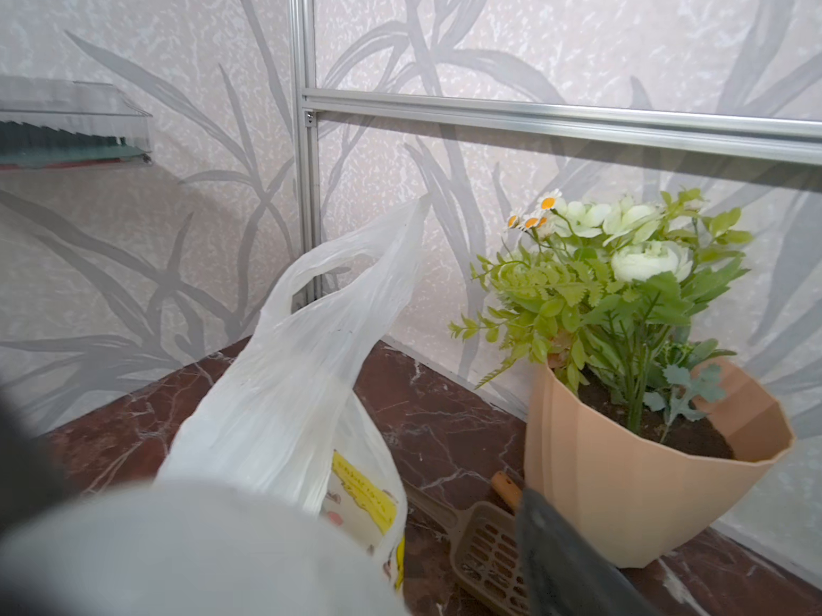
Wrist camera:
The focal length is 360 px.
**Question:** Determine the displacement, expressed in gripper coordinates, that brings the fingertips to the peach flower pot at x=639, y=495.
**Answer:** Right 22.4 centimetres, down 18.8 centimetres, forward 14.3 centimetres

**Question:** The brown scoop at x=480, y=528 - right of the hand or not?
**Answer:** Yes

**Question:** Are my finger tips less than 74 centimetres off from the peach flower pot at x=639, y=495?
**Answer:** Yes

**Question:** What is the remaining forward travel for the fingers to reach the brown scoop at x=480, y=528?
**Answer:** 18.9 centimetres

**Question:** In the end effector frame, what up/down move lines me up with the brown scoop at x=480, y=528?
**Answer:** Down 30.3 centimetres

